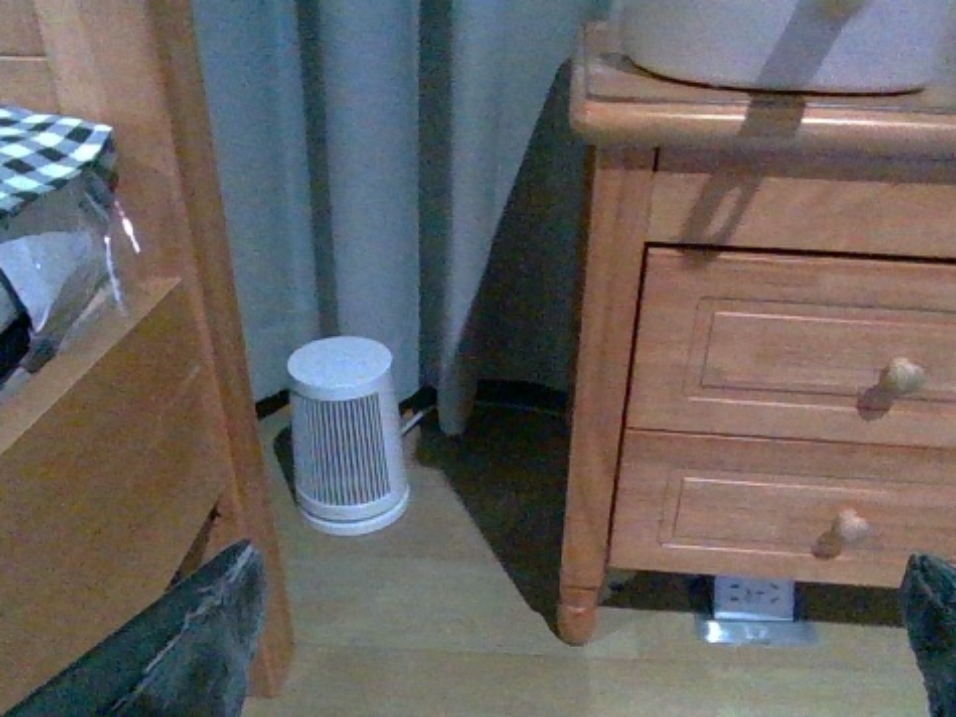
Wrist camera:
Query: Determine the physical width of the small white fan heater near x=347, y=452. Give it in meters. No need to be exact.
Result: That'd be about 0.12 m.
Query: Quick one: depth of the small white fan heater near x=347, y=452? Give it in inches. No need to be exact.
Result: Somewhere near 35 in.
